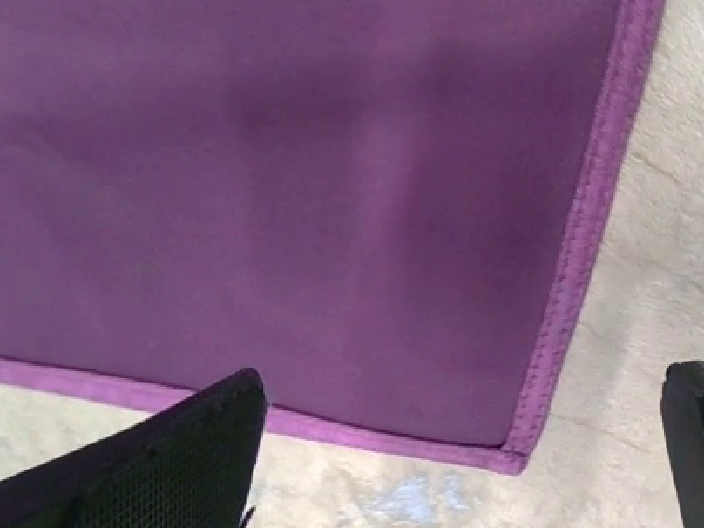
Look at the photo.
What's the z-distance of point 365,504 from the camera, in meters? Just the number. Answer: 0.215
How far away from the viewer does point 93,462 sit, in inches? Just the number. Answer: 4.1
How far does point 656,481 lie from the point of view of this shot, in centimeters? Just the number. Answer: 18.8
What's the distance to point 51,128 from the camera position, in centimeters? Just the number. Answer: 17.8
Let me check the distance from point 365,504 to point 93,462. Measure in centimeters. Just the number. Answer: 12.4
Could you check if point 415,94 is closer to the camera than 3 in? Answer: No.
